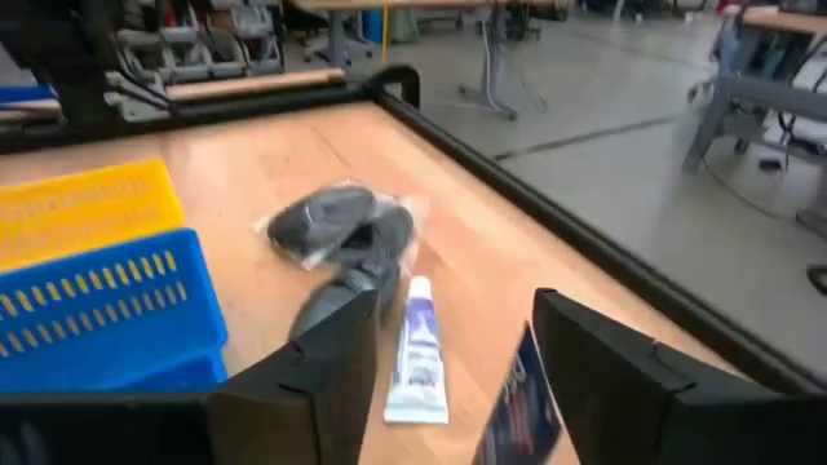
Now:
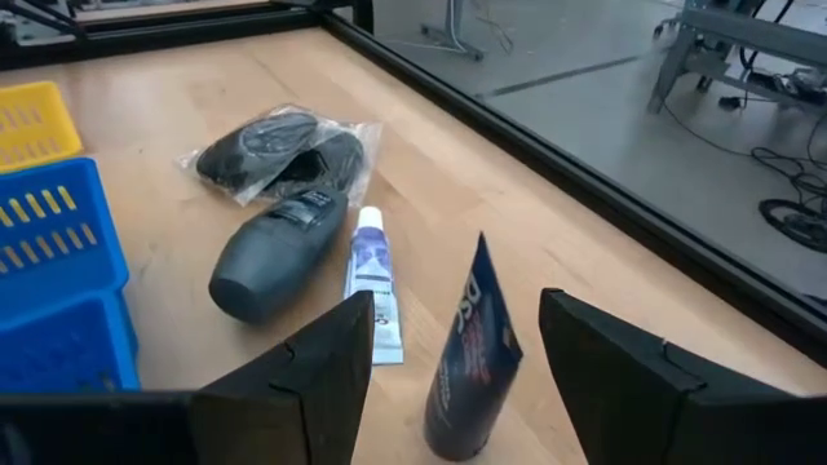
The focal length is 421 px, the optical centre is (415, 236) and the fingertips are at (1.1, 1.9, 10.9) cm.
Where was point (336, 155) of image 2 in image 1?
[390, 227]
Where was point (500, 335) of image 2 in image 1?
[543, 409]
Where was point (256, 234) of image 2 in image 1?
[325, 300]
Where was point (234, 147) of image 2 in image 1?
[301, 217]
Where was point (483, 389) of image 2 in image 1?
[527, 457]
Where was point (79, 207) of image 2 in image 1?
[179, 269]
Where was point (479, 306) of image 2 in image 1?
[524, 383]
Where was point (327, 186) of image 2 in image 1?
[381, 255]
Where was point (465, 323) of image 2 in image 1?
[511, 396]
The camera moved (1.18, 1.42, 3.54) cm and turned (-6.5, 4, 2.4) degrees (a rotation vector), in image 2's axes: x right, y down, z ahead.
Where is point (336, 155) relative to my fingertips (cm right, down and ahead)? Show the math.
Match in image 1: (390, 227)
Lens distortion: small
With the camera's turn undone = (390, 227) rotated by (6.5, -4, -2.4) degrees = (359, 180)
Shift in y = 180 − 155 = 25 px
Pixels from centre = 180 − 236 = -56 px
Depth = (focal length × move down − pixels from centre × move ahead) / shift = (421 × 1.42 − (-56) × 3.54) / 25 = (597.82 − (-198.24)) / 25 = 796.06 / 25 = 31.8 cm
Right of the camera = (x − centre x) × depth / focal length = (336 − 415) × 31.8 / 421 = -6.0 cm
Down from the camera = (y − centre y) × depth / focal length = (155 − 236) × 31.8 / 421 = -6.1 cm
Offset = (right, down, depth) − fingertips = (-6.0, -6.1, 31.8) − (1.1, 1.9, 10.9) = (-7.1, -8.0, 20.9) cm
Would closing now pinch that exact spot? no
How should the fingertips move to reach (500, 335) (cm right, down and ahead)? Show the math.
Match in image 1: (543, 409)
Lens distortion: small, but the point shifts too little to triangulate reliably
Depth by eye ≈ 11.9 cm
Right of the camera = (x − centre x) × depth / focal length = (500 − 415) × 11.9 / 421 = 2.4 cm
Down from the camera = (y − centre y) × depth / focal length = (335 − 236) × 11.9 / 421 = 2.8 cm
Offset = (right, down, depth) − fingertips = (2.4, 2.8, 11.9) − (1.1, 1.9, 10.9) = (1.3, 0.9, 1.0) cm
Would closing now pinch that exact spot? maybe
